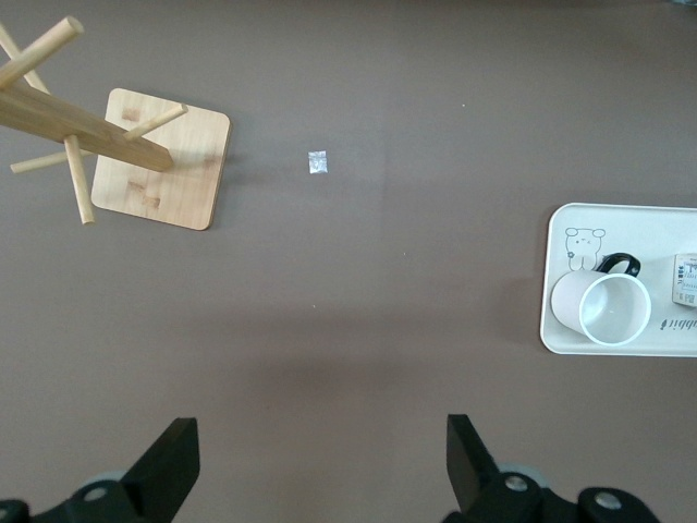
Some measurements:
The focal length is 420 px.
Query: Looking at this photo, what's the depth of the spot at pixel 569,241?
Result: Roughly 60.6cm.
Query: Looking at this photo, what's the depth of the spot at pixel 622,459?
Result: Roughly 64.4cm.
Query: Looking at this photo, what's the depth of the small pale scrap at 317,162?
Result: Roughly 58.4cm.
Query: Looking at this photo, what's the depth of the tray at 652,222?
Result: Roughly 60.9cm.
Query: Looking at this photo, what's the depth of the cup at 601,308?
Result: Roughly 62.0cm.
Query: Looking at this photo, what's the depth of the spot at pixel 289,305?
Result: Roughly 60.1cm.
